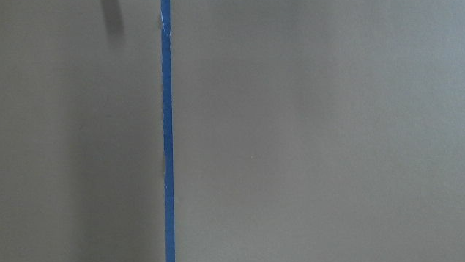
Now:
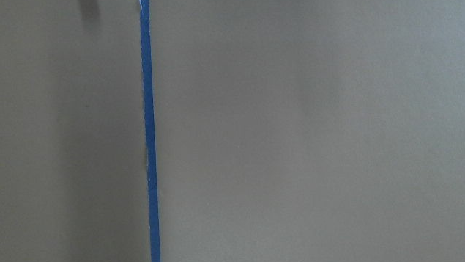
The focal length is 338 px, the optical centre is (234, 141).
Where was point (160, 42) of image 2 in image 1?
[180, 57]
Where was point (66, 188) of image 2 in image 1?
[86, 194]
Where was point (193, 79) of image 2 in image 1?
[210, 92]
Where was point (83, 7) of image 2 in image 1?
[108, 23]
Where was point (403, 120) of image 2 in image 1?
[408, 135]
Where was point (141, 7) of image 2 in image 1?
[163, 24]
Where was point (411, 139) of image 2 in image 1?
[416, 153]
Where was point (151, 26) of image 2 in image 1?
[172, 41]
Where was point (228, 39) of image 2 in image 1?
[244, 56]
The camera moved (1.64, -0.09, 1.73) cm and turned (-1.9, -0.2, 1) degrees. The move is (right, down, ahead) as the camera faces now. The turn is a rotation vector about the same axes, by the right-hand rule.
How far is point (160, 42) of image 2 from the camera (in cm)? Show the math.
Same point in image 1: (180, 57)
Lens distortion: small
Without the rotation = (180, 57) rotated by (1.9, 0.2, -1) degrees = (179, 46)
Parallax in x = 179 - 160 = 19 px
Pixels from centre = 179 - 234 = -55 px
Depth = (focal length * move right - pixels from centre * move ahead) / parallax = (338 * 1.64 - (-55) * 1.73) / 19 = (554.32 - (-95.15)) / 19 = 649.47 / 19 = 34.2 cm
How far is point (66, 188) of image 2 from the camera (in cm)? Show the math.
Same point in image 1: (86, 194)
Lens distortion: small
Without the rotation = (86, 194) rotated by (1.9, 0.2, -1) degrees = (89, 185)
Parallax in x = 89 - 66 = 23 px
Pixels from centre = 89 - 234 = -145 px
Depth = (focal length * move right - pixels from centre * move ahead) / parallax = (338 * 1.64 - (-145) * 1.73) / 23 = (554.32 - (-250.85)) / 23 = 805.17 / 23 = 35.0 cm
